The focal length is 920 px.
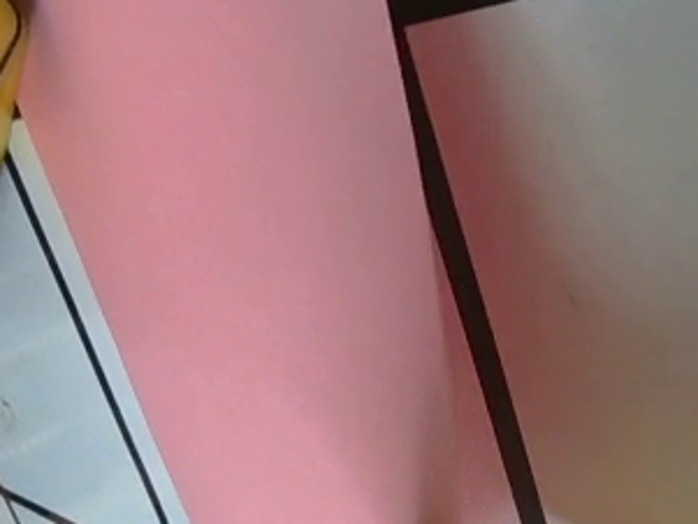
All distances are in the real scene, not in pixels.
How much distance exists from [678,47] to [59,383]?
15.8cm

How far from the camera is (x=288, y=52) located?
0.322 feet

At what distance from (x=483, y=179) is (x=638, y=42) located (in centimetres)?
2.2

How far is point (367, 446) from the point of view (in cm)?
11.9

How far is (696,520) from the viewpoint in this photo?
0.085 meters

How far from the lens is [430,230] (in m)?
0.094

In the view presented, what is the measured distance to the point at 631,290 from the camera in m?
0.080

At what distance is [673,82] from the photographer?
68 mm

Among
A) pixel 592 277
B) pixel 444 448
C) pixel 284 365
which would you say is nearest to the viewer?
pixel 592 277

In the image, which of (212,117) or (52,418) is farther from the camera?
(52,418)

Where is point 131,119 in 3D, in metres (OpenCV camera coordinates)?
(-0.030, -0.020, 0.128)

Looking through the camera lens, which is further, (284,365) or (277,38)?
(284,365)

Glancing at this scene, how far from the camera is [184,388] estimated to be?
0.498 feet

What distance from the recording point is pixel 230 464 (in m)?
0.151

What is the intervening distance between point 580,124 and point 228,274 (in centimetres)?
6.4

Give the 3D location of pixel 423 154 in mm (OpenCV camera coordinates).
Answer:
(7, -11, 91)

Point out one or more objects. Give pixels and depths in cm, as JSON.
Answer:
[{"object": "sheet", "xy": [212, 121], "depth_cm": 11.4}]

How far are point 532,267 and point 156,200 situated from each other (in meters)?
0.064
